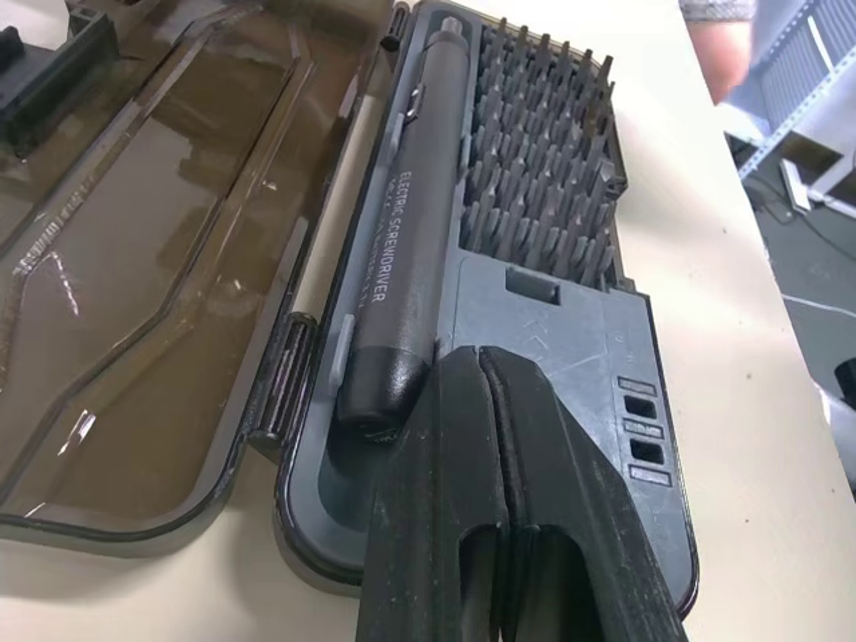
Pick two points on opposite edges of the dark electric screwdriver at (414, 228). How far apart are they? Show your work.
Physical span ≈ 1.6 cm
Edge pixels: (379, 221), (447, 236)
Span in pixels = sqrt((447 - 379)^2 + (236 - 221)^2) = 70 px
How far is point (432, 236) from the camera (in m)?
0.12
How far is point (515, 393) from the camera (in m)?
0.07
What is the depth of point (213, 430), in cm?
10.1
